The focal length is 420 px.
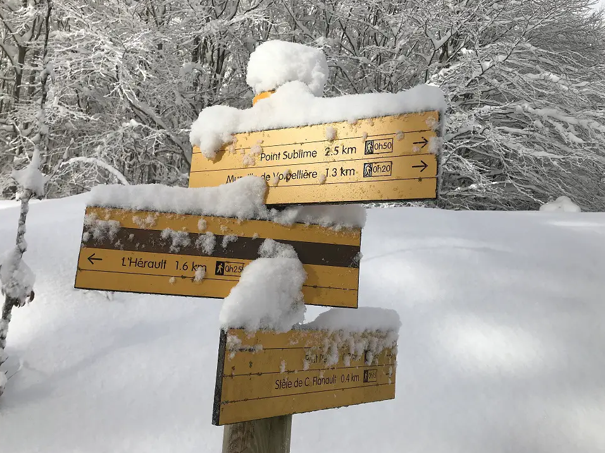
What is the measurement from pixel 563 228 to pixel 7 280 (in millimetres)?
4537

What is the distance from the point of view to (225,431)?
1.28 metres

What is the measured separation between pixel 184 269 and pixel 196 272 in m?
0.04

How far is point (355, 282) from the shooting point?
1.30 meters

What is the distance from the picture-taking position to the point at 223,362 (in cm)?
101

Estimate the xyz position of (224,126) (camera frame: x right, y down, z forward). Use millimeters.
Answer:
(-253, -323, 1347)

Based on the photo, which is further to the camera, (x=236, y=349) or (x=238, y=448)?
(x=238, y=448)

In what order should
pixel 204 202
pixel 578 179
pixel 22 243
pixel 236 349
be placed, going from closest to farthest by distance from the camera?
pixel 236 349 < pixel 204 202 < pixel 22 243 < pixel 578 179

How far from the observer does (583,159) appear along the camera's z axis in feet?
22.4

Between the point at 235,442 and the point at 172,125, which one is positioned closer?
the point at 235,442

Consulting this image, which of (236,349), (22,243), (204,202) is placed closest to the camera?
(236,349)

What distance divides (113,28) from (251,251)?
24.0ft

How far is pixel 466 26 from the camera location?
6.51 m

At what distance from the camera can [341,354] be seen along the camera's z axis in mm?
1260

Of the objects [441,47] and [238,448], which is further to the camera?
[441,47]

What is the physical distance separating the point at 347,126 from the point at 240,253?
1.59 ft

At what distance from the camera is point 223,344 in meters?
1.03

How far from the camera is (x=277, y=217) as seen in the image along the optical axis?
128cm

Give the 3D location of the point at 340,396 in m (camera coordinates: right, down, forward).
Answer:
(0.11, 0.51, 1.24)

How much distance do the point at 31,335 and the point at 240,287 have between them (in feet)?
8.55

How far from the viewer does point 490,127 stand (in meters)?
6.36

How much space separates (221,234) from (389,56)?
7.34 m

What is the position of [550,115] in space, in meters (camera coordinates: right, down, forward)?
(3.67, -1.65, 6.18)
